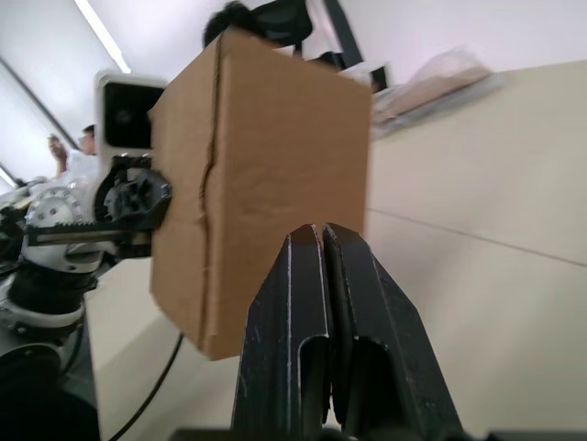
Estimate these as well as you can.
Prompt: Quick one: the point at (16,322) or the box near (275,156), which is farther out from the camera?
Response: Farther: the point at (16,322)

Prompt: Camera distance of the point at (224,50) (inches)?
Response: It's about 4.4in away.

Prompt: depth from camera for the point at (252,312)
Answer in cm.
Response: Estimated at 6.8cm.

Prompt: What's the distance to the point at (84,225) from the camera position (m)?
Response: The depth is 0.190m.

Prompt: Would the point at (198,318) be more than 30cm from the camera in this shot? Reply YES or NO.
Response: NO

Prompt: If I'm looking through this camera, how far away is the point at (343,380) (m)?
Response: Around 0.063m.

